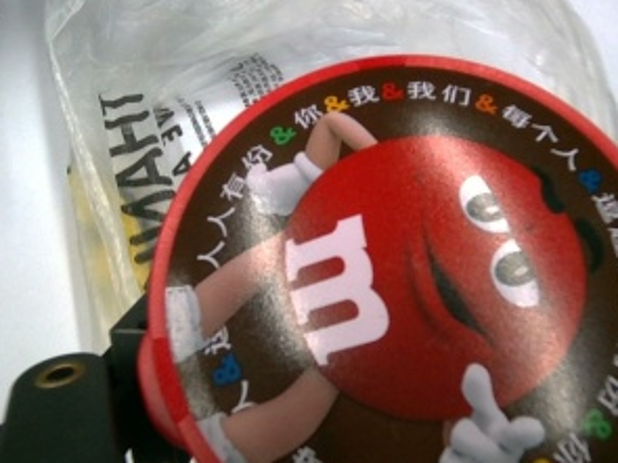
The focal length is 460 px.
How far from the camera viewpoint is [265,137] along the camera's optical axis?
8.0 cm

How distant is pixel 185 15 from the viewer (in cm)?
25.9

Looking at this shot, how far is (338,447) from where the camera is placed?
0.064m

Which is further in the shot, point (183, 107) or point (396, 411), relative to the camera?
point (183, 107)

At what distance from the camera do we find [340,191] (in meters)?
0.078

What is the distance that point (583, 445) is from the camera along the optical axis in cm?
6.0

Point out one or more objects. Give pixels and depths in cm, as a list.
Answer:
- bag (158,112): 27.0 cm

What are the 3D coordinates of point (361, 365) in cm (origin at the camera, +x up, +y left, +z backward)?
(-2.0, -0.8, -6.8)

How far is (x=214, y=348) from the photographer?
7.0cm

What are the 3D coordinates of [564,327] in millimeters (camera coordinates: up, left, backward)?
(-15, -39, -67)

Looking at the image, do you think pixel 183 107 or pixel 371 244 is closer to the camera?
pixel 371 244

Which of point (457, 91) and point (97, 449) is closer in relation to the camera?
point (97, 449)

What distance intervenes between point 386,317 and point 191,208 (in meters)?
0.036

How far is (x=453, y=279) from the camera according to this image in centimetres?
7.0

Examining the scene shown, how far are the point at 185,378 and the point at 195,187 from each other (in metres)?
0.030

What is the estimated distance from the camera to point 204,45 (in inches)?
10.55

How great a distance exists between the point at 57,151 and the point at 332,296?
0.825ft

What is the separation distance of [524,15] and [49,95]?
0.878 feet
